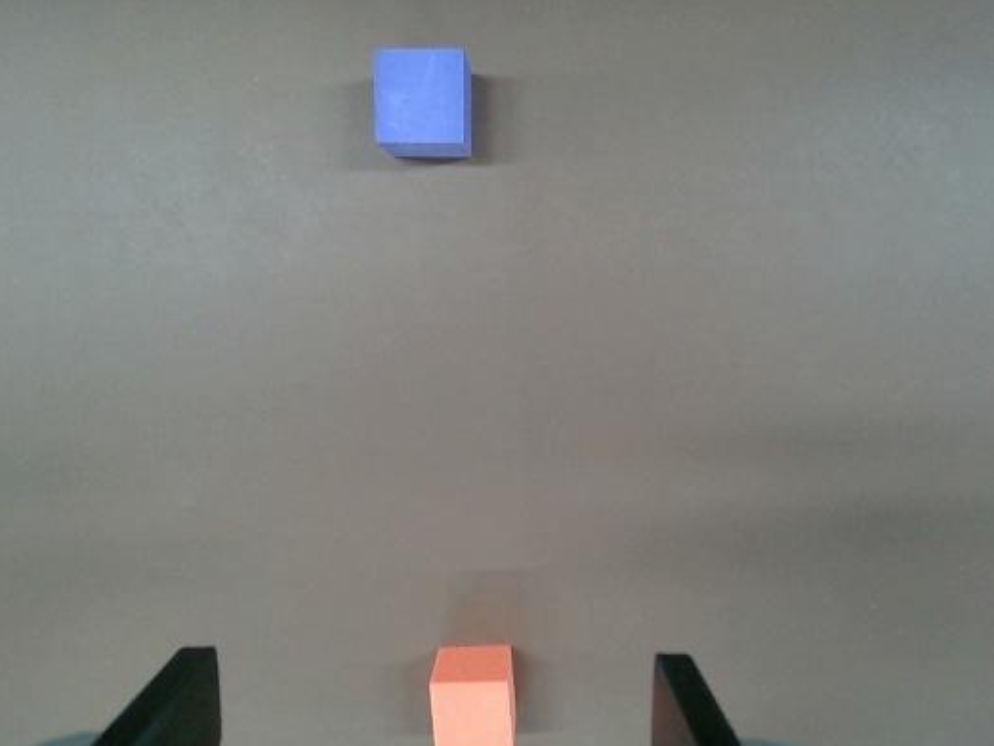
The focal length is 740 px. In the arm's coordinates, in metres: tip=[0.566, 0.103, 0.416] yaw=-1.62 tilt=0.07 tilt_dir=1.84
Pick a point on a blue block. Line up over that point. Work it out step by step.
Blue block: pixel (424, 113)
Going straight down, the gripper lands at: (506, 401)
Gap right in the picture ≈ -0.049 m
Gap up in the picture ≈ 0.202 m
Picture right, in the arm's axes = (cos(yaw), sin(yaw)) = (cos(-1.62), sin(-1.62)) = (-0.049, -0.999)
Picture up, in the arm's axes = (-sin(yaw), cos(yaw)) = (0.999, -0.049)
Move = gap right · picture right + gap up · picture up = -0.049 · (-0.049, -0.999) + 0.202 · (0.999, -0.049) = (0.204, 0.039) m
Target = tip + move = (0.566, 0.103) + (0.204, 0.039) = (0.770, 0.142) m
Length of the move = √(0.204² + 0.039²) = 0.208 m
Lined up already (within 0.02 m)? 0.208 ≥ 0.02, so no
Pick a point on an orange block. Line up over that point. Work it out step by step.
Orange block: pixel (472, 685)
Going straight down, the gripper lands at: (506, 401)
Gap right in the picture ≈ -0.027 m
Gap up in the picture ≈ -0.212 m
Picture right, in the arm's axes = (cos(yaw), sin(yaw)) = (cos(-1.62), sin(-1.62)) = (-0.049, -0.999)
Picture up, in the arm's axes = (-sin(yaw), cos(yaw)) = (0.999, -0.049)
Move = gap right · picture right + gap up · picture up = -0.027 · (-0.049, -0.999) + (-0.212) · (0.999, -0.049) = (-0.210, 0.037) m
Target = tip + move = (0.566, 0.103) + (-0.210, 0.037) = (0.356, 0.140) m
Length of the move = √((-0.210)² + 0.037²) = 0.213 m
Lined up already (within 0.02 m)? 0.213 ≥ 0.02, so no
